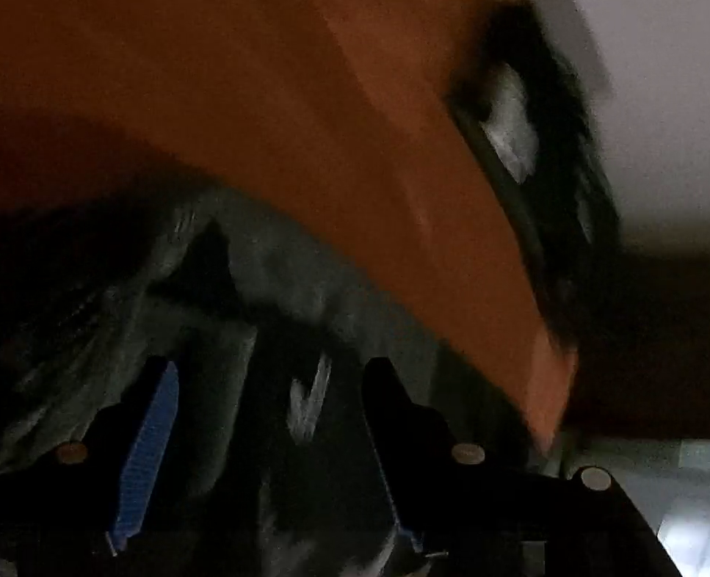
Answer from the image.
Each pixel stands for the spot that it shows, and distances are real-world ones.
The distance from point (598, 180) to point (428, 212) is 42.2 cm.
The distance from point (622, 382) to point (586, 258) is 80.0 cm.
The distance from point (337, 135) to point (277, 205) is 7.5 cm.
